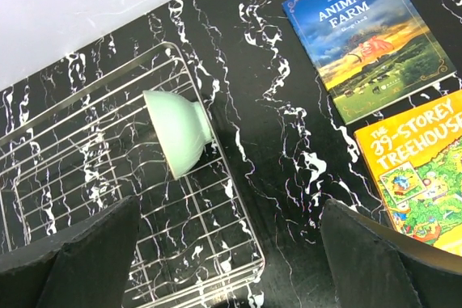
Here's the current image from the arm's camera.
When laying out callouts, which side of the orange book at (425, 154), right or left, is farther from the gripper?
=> Right.
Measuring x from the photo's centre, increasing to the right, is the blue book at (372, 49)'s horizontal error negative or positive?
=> Positive.
